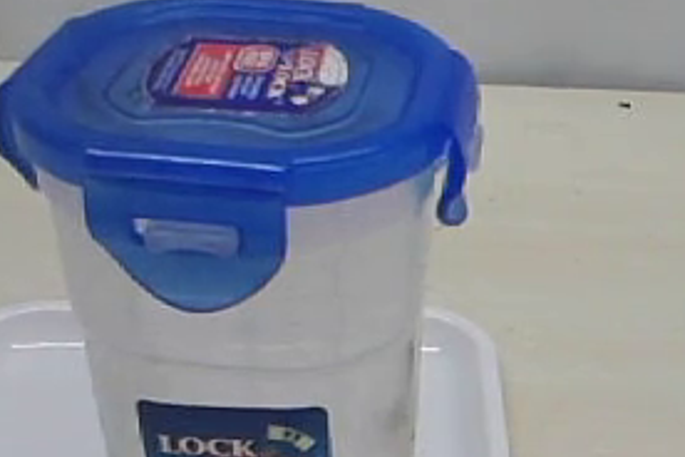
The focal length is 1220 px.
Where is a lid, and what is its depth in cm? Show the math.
Position in the image: (289, 100)
Edges: (11, 78), (475, 120)
Size in pixels = sqrt((475 - 11)^2 + (120 - 78)^2) = 466 px
Physical size ≈ 8.1 cm
Depth = focal length * physical size / size in pixels = 1220 * 8.1 / 466 = 21.2 cm
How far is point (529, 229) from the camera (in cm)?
55.1
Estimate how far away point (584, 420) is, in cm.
43.7
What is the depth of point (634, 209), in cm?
57.3
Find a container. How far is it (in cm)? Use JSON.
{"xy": [246, 160], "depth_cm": 19.2}
